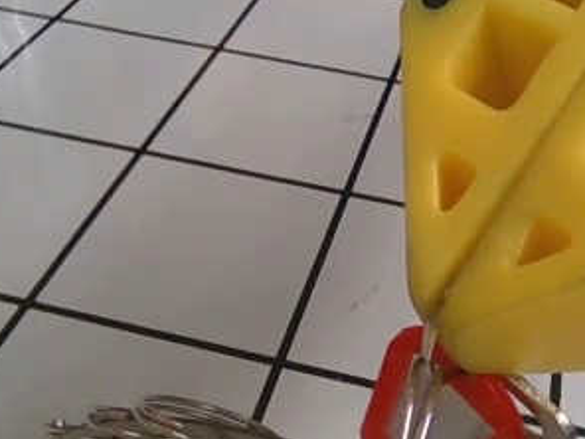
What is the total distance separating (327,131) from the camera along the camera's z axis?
15.44 inches

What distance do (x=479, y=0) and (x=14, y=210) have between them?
29.5cm

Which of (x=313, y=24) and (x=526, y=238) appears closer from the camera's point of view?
(x=526, y=238)

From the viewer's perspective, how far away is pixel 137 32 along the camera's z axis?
0.46 meters

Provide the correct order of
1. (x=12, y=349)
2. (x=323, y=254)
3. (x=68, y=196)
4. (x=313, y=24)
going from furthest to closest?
(x=313, y=24) → (x=68, y=196) → (x=323, y=254) → (x=12, y=349)

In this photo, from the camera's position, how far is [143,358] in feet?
0.94

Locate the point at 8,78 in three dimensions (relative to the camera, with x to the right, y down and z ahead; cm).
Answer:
(-14.5, -7.3, 42.3)

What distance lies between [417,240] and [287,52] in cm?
37.7

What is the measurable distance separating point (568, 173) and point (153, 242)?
27.1 cm

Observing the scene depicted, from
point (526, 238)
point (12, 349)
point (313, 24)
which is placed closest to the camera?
point (526, 238)

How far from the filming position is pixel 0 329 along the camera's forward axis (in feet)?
0.98

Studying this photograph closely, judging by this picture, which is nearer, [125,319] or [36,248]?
[125,319]

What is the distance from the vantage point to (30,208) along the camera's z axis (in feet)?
1.14

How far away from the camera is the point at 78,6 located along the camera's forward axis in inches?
19.04

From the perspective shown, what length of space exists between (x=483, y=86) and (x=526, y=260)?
0.02 m

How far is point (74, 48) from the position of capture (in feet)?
1.47

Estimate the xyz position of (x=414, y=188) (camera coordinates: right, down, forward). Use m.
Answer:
(0.013, -0.003, 0.085)

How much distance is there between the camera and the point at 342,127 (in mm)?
394

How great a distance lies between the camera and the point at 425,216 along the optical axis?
8.3 cm

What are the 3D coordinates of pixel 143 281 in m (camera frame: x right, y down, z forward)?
(-0.058, 0.025, 0.316)

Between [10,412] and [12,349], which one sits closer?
[10,412]

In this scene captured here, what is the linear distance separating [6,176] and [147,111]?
0.250 ft

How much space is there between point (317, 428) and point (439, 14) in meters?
0.20
